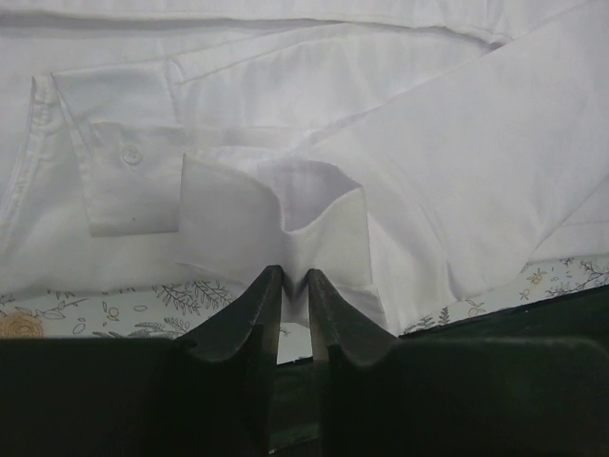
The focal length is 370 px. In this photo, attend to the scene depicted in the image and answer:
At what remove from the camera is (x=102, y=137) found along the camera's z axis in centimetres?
21.4

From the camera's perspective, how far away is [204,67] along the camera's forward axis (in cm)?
21.9

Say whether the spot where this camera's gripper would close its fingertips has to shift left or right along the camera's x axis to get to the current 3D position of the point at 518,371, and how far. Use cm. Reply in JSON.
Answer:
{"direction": "right", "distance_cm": 2.1}

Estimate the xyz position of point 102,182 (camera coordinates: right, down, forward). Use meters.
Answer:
(-0.115, -0.029, 0.220)

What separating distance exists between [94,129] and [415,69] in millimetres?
210

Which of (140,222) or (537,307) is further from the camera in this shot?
(537,307)

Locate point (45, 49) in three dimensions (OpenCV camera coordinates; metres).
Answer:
(-0.136, -0.098, 0.198)

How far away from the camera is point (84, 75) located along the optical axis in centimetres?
20.3

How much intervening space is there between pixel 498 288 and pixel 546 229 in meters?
0.07

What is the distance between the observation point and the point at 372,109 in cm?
25.3

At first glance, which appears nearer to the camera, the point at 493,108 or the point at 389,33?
the point at 389,33

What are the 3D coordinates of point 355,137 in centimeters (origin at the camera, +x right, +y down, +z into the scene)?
(3.8, -6.2, 24.5)

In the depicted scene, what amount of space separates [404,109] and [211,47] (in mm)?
133

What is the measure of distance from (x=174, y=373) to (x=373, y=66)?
0.26m

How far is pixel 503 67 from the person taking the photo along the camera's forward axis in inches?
10.65

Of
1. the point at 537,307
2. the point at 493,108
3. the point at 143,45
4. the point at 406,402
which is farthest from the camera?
the point at 537,307

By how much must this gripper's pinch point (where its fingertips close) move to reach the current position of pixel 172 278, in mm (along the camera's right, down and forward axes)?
(-78, 12, 87)

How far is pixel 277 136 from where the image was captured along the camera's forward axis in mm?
234

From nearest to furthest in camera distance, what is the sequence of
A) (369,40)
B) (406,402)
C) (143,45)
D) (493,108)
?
(406,402)
(143,45)
(369,40)
(493,108)

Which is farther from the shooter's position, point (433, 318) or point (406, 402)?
point (433, 318)

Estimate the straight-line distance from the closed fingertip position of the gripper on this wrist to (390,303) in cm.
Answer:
15.1

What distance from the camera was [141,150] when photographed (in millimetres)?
220

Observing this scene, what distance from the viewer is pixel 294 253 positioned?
137 millimetres

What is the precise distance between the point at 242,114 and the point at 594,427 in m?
0.22

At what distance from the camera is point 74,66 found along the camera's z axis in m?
0.20

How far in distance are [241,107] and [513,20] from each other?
0.688 feet

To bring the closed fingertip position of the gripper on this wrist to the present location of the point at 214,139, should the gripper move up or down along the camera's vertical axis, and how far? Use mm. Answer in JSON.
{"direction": "up", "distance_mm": 74}
